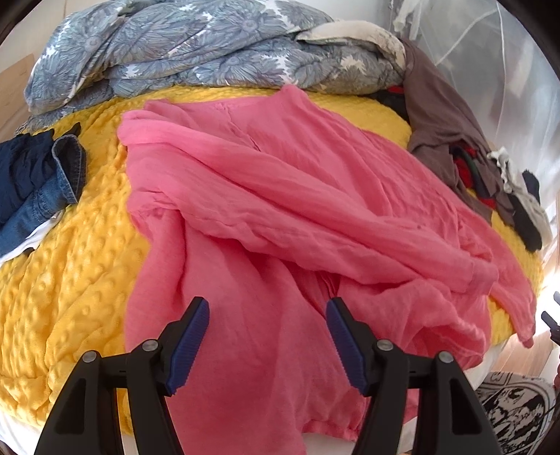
d(pixel x=361, y=303, pixel x=380, y=71) (inches) = 23.2
pixel x=380, y=71 camera range (inches) = 17.0
pixel x=357, y=353 vs pixel x=361, y=303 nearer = pixel x=357, y=353
depth of pixel x=445, y=151 (inches) = 13.9
point-to-point distance pixel x=357, y=353–pixel x=82, y=272 (inches) = 9.4
depth of pixel x=371, y=308 (inches) = 4.8
pixel x=262, y=70 depth (from camera) (inches) = 14.6
